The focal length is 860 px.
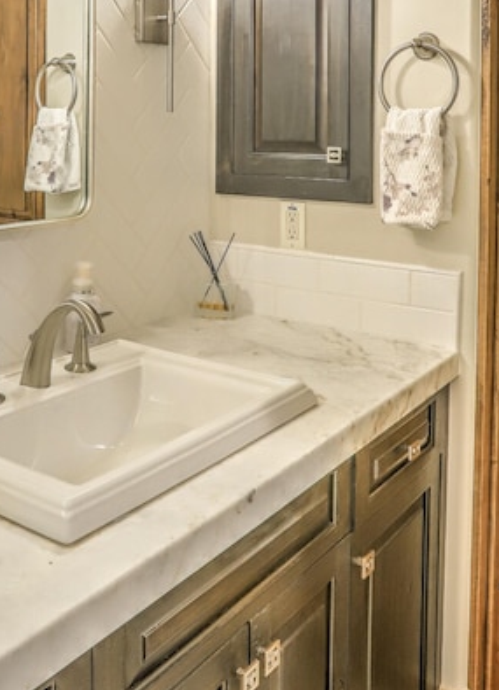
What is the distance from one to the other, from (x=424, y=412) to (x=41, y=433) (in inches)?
31.5

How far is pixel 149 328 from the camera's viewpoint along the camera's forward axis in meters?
2.03

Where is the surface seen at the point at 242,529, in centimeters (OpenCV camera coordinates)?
(-1, 24, 123)

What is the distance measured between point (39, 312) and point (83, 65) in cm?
53

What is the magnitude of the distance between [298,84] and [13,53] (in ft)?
2.41

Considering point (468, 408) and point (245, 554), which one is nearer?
point (245, 554)

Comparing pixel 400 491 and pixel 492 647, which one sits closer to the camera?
pixel 400 491

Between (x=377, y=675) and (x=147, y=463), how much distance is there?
836 millimetres

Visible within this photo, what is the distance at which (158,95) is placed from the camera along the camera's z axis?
77.6 inches

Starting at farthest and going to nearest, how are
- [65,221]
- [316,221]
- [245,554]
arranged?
[316,221]
[65,221]
[245,554]

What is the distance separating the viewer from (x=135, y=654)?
1087 mm

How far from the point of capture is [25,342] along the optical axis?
171 centimetres

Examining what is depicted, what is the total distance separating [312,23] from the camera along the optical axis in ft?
6.41

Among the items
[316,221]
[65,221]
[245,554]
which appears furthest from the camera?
[316,221]

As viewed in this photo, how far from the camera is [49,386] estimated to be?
5.05 feet

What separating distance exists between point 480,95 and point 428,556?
3.22ft

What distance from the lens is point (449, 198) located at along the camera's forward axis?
6.02ft

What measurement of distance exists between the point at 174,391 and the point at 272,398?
0.27m

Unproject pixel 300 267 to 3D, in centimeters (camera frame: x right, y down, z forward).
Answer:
(12, -19, 209)

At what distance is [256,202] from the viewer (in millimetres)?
2142

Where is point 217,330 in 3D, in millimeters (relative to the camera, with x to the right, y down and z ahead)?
(-75, -40, 2035)

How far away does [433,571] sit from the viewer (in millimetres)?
2008

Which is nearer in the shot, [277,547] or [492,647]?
[277,547]
